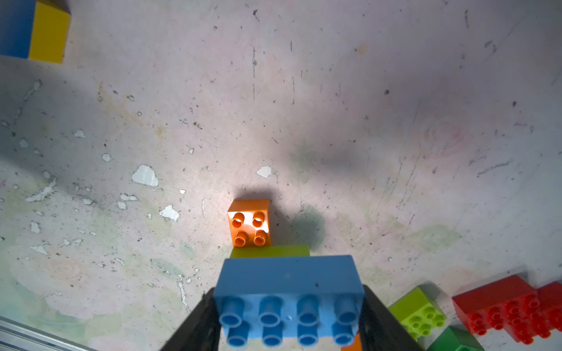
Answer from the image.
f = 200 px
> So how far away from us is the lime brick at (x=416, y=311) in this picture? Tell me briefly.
Around 19.2 cm.
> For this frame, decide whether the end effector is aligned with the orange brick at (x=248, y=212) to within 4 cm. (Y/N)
Y
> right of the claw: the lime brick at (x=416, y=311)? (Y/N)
Y
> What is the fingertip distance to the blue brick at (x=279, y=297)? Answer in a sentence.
I estimate 1.8 cm.
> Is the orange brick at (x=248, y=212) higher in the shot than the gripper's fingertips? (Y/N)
Y.
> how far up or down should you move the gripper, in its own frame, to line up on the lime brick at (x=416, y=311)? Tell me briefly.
10.4 cm down in the tool frame.
